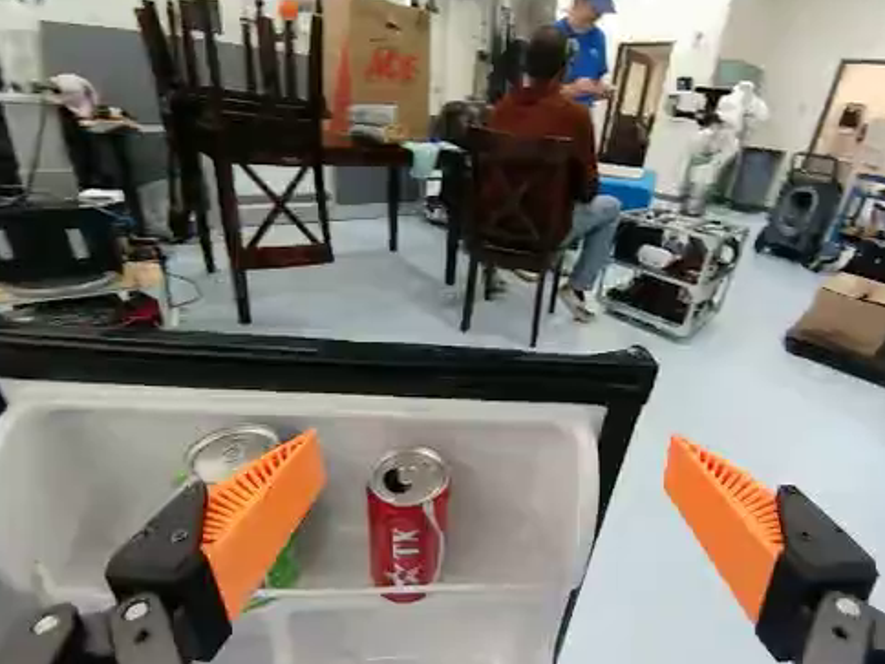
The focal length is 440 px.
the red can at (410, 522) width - 0.05 m
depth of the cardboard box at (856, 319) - 2.24 m
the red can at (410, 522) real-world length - 0.09 m
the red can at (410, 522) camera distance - 0.28 m
